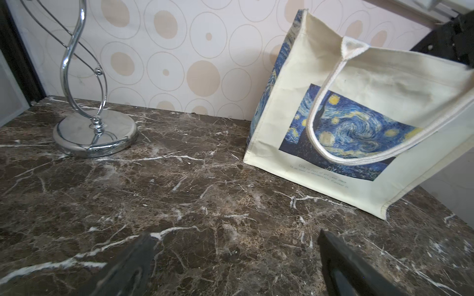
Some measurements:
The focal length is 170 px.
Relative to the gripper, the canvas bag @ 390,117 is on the right.
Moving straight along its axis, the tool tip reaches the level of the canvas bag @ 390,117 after 210 mm.
